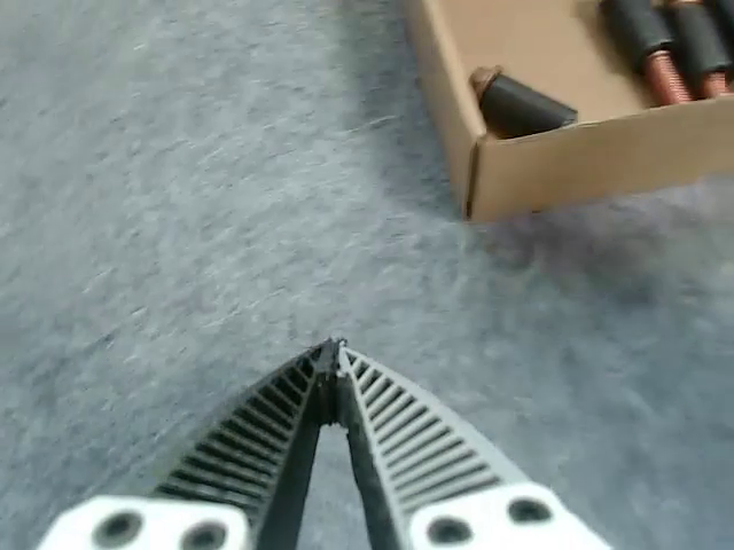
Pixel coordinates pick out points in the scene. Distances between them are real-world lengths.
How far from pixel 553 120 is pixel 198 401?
0.547 feet

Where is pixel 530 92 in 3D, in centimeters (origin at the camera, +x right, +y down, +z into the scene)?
(6.4, -7.1, 20.2)

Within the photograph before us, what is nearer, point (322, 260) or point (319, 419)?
point (319, 419)

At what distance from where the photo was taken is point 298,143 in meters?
0.230

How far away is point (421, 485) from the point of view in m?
0.084

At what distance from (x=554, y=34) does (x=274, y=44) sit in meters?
0.132

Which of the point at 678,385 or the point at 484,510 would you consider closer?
the point at 484,510

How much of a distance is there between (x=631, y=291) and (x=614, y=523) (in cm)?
7.6

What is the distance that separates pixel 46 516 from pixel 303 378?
0.418 ft

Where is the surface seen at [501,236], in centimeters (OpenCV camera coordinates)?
(5.1, -1.5, 19.7)

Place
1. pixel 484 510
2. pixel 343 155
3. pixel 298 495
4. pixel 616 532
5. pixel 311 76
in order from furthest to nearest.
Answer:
pixel 311 76
pixel 343 155
pixel 616 532
pixel 298 495
pixel 484 510

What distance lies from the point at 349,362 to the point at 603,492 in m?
0.095

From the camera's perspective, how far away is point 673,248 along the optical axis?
186 millimetres

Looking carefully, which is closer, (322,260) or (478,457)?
(478,457)

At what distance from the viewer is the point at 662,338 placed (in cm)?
17.3

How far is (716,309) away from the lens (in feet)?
0.574

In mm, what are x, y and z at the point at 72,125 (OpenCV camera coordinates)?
(-143, -73, 254)

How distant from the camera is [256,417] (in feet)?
0.328

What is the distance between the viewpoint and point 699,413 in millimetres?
162

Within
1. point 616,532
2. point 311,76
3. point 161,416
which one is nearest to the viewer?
point 616,532

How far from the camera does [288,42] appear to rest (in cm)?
25.7

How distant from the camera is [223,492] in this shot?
8.3 centimetres

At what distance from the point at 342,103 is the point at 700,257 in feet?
0.513
